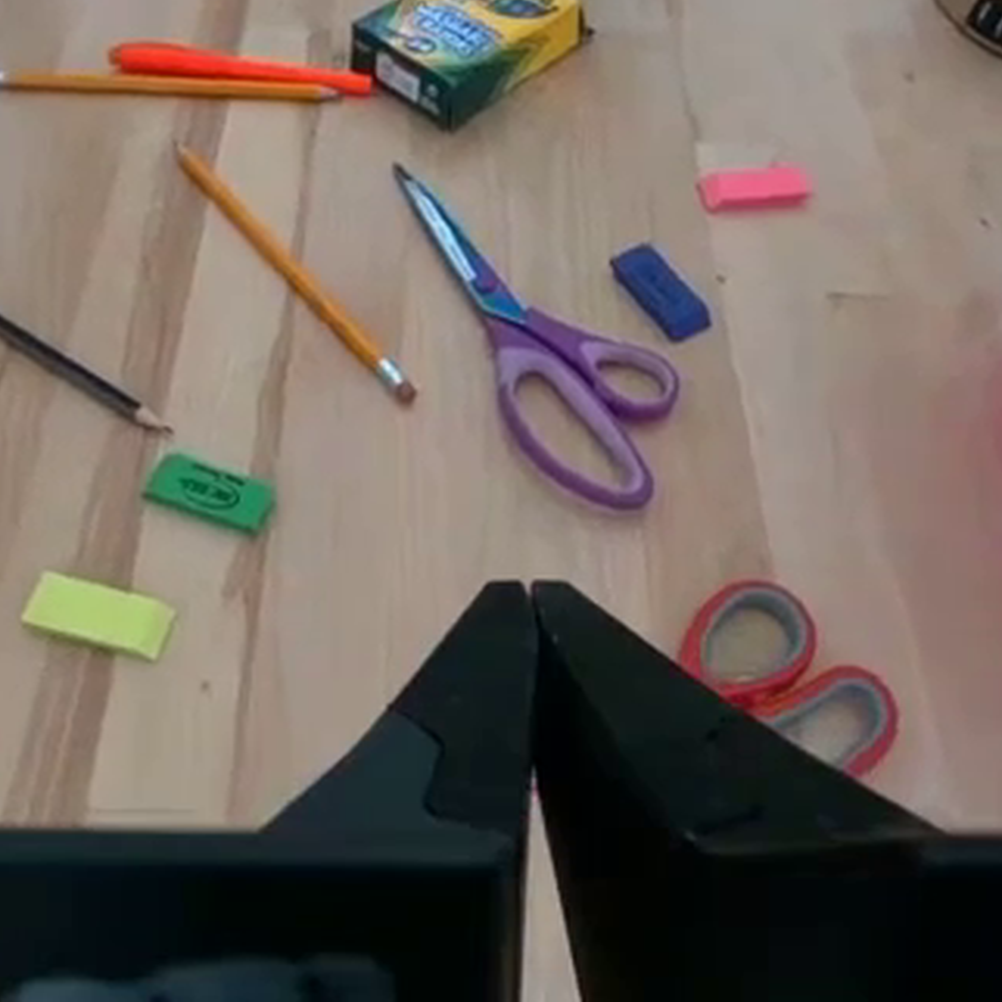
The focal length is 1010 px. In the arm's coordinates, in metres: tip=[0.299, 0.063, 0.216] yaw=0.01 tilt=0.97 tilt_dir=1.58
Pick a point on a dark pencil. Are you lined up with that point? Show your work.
Dark pencil: pixel (7, 331)
Where the gripper would land if lowered straight down: (465, 954)
Offset right in the image ≈ -0.186 m
Offset up in the image ≈ 0.234 m
Image right, in the arm's axes = (cos(yaw), sin(yaw)) = (cos(0.01), sin(0.01)) = (1.000, 0.010)
Image up, in the arm's axes = (-sin(yaw), cos(yaw)) = (-0.010, 1.000)
Move = offset right · image right + offset up · image up = -0.186 · (1.000, 0.010) + 0.234 · (-0.010, 1.000) = (-0.188, 0.232) m
Target = tip + move = (0.299, 0.063) + (-0.188, 0.232) = (0.111, 0.295) m
Length of the move = √((-0.188)² + 0.232²) = 0.299 m
Lined up (within 0.02 m)? 0.299 ≥ 0.02, so no
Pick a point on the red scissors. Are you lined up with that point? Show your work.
Red scissors: pixel (770, 692)
Where the gripper would land if lowered straight down: (465, 954)
Offset right in the image ≈ 0.104 m
Offset up in the image ≈ 0.078 m
Image right, in the arm's axes = (cos(yaw), sin(yaw)) = (cos(0.01), sin(0.01)) = (1.000, 0.010)
Image up, in the arm's axes = (-sin(yaw), cos(yaw)) = (-0.010, 1.000)
Move = offset right · image right + offset up · image up = 0.104 · (1.000, 0.010) + 0.078 · (-0.010, 1.000) = (0.103, 0.079) m
Target = tip + move = (0.299, 0.063) + (0.103, 0.079) = (0.402, 0.142) m
Length of the move = √(0.103² + 0.079²) = 0.130 m
Lined up (within 0.02 m)? 0.130 ≥ 0.02, so no
